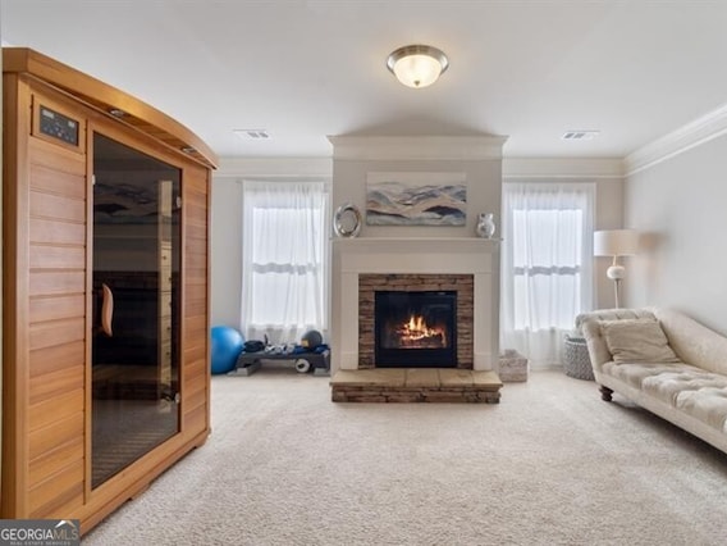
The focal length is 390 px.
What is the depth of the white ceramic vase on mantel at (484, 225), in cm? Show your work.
Edge pixels: (485, 213), (485, 238)
Actual span ≈ 25.7 cm
Span in the image = 238 - 213 = 25 px
Distance from the camera = focal length · actual span / span in the image = 390 · 25.7 / 25 = 400.9 cm
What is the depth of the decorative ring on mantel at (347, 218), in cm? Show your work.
Edge pixels: (347, 203), (347, 237)
Actual span ≈ 34.9 cm
Span in the image = 237 - 203 = 34 px
Distance from the camera = focal length · actual span / span in the image = 390 · 34.9 / 34 = 400.3 cm
